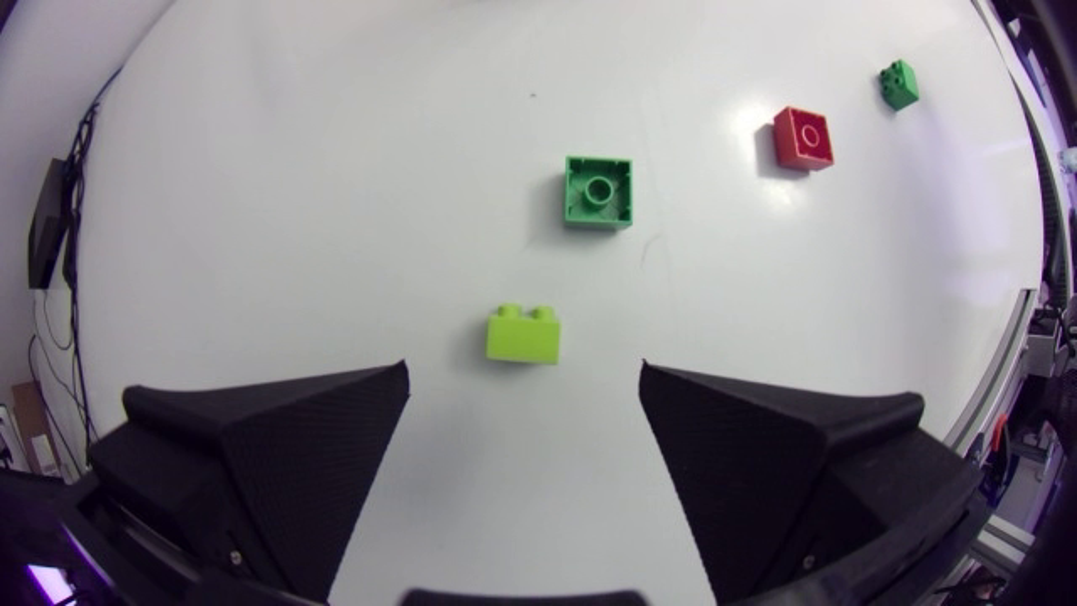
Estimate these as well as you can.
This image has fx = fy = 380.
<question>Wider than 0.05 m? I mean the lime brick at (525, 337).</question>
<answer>No</answer>
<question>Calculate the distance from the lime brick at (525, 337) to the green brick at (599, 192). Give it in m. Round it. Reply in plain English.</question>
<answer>The lime brick at (525, 337) and the green brick at (599, 192) sit about 0.08 m from each other.</answer>
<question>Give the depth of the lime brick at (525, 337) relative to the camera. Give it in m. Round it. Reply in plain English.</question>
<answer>From the lens, the lime brick at (525, 337) is about 0.16 m away.</answer>
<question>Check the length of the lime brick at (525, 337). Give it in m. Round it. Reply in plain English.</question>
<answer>The length of the lime brick at (525, 337) is about 0.03 m.</answer>
